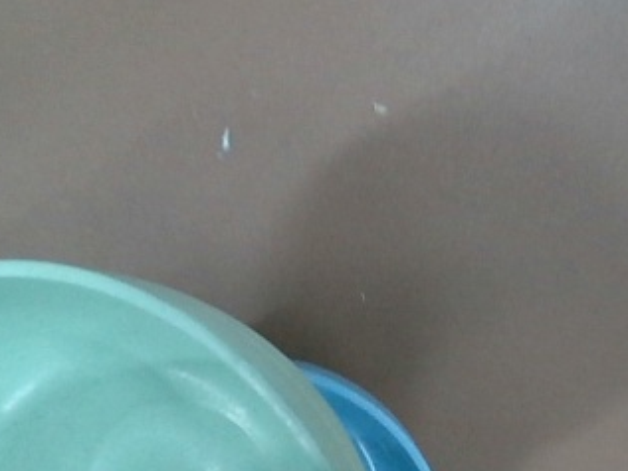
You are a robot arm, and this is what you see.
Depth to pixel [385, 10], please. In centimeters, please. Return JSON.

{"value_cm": 27.4}

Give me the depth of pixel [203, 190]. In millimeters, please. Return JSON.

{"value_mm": 292}

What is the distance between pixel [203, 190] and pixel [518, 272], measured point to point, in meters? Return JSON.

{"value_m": 0.120}

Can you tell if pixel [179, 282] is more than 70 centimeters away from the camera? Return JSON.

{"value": false}

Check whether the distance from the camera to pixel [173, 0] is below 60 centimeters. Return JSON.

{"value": true}

